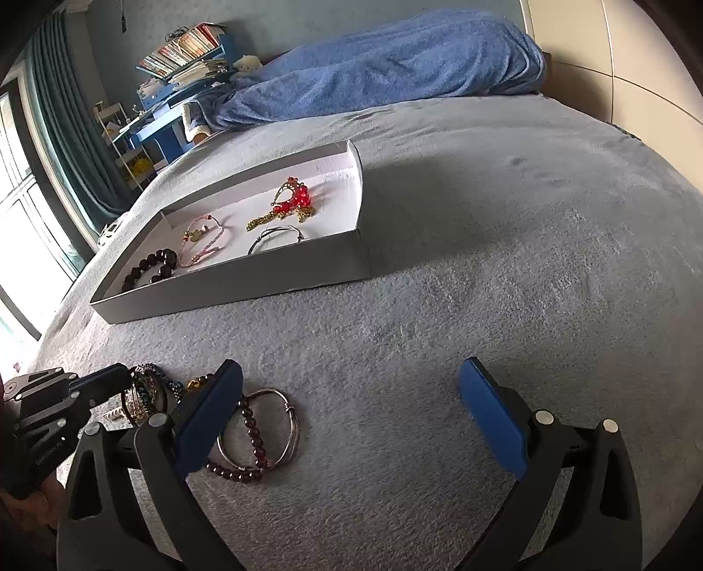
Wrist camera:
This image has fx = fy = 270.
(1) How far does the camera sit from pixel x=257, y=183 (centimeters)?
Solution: 31 cm
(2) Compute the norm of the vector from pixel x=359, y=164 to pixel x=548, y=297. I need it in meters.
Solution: 0.18 m
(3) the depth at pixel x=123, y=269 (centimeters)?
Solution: 25 cm
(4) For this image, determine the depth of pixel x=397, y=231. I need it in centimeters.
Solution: 20 cm
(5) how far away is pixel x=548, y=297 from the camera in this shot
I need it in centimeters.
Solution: 13 cm
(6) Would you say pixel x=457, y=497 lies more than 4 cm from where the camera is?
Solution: Yes
